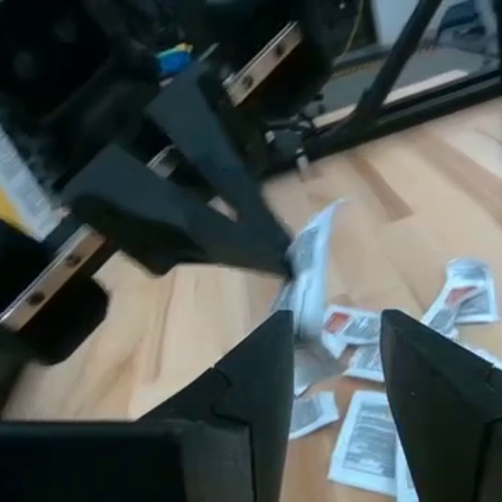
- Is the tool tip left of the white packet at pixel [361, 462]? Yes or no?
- Yes.
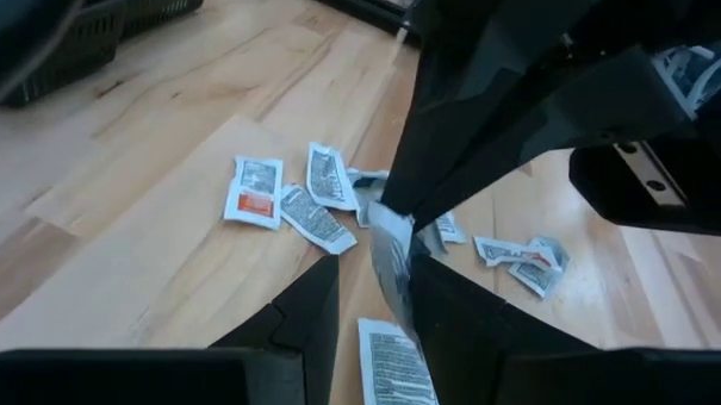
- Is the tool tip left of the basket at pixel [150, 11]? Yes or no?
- No.
